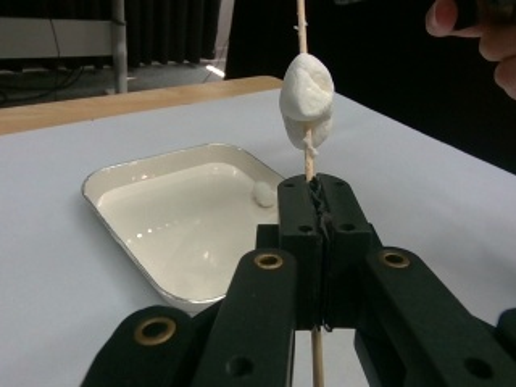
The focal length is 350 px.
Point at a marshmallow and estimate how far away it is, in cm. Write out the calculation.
Pixel: (307, 94)
Endpoints: (303, 148), (308, 55)
Size in the image = √((308 − 303)² + (148 − 55)²) = 93 px
Physical size ≈ 3.5 cm
Distance from the camera = focal length × physical size ÷ size in the image = 350 × 3.5 ÷ 93 = 13.2 cm
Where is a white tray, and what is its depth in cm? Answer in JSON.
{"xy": [181, 213], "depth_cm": 27.7}
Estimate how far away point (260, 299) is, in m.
0.06
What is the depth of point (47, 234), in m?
0.23
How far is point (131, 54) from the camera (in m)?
2.10
